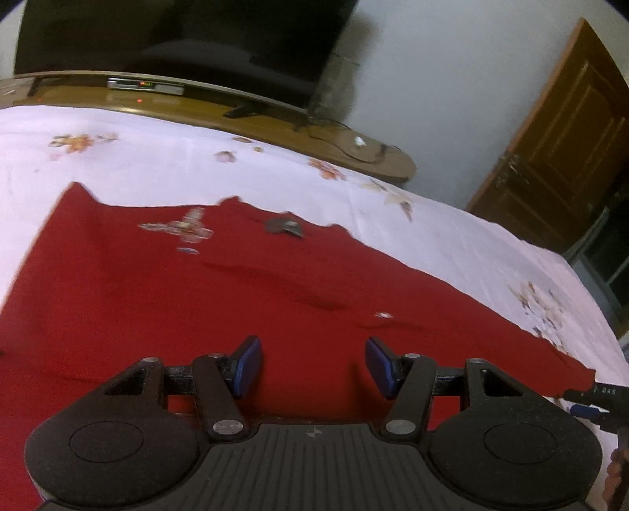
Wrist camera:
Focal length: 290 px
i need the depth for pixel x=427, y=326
Estimated at 28.2cm.
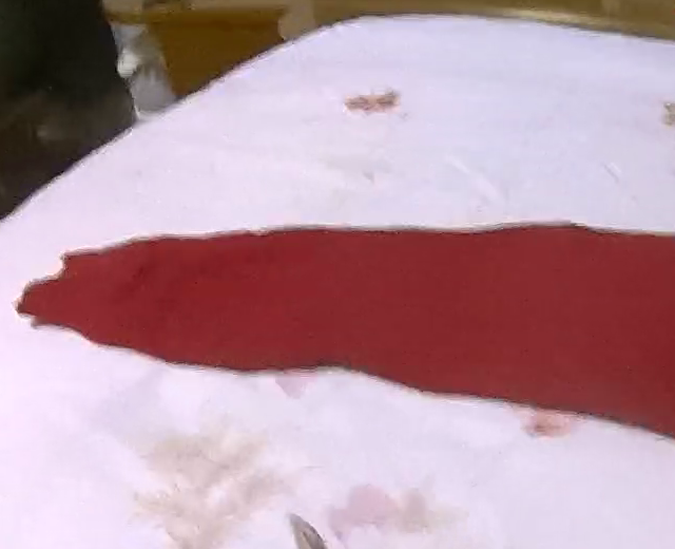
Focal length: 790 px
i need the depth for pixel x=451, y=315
Estimated at 39.0cm.
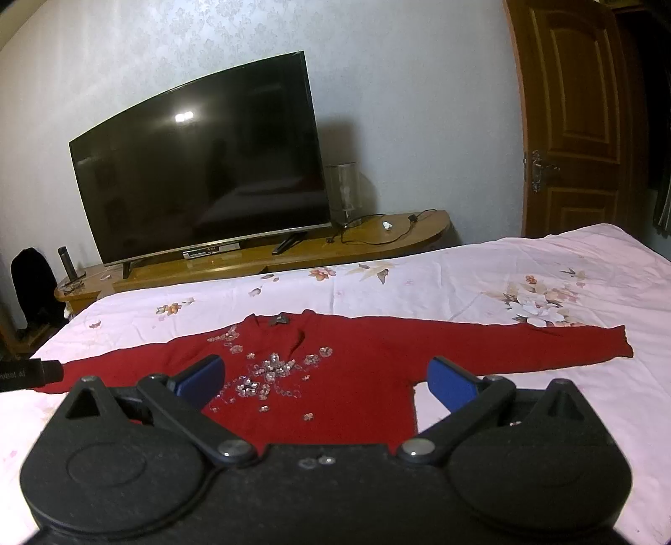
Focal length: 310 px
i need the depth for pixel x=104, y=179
Estimated at 112.9cm.
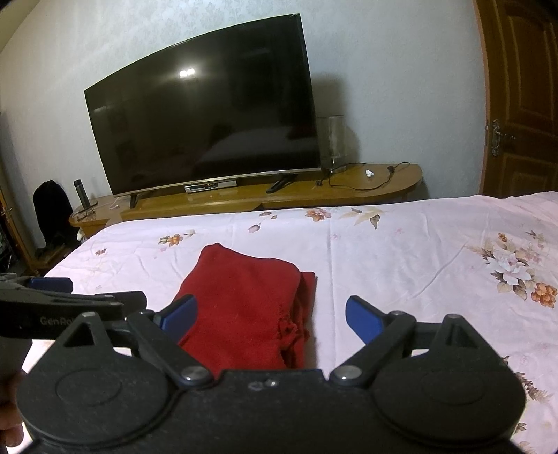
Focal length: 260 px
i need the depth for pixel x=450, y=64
Estimated at 88.9cm.
